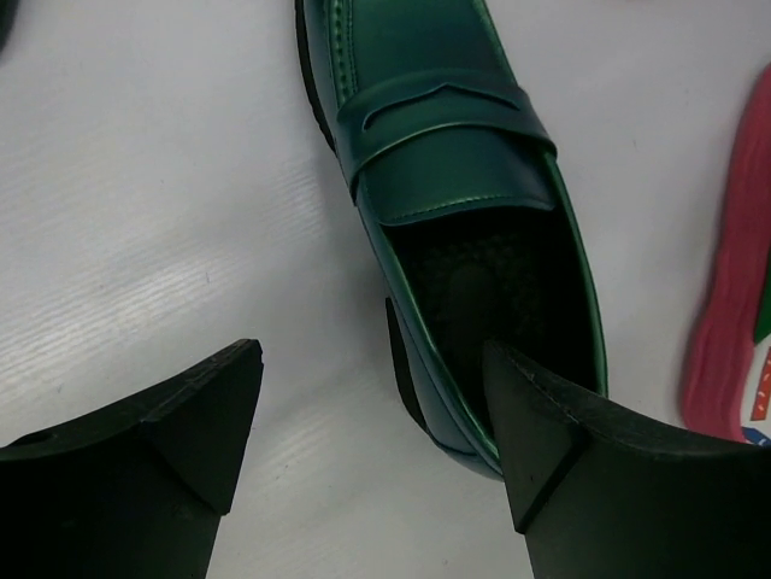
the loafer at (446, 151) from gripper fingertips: 7.5 centimeters
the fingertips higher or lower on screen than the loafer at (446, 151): lower
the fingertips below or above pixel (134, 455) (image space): above
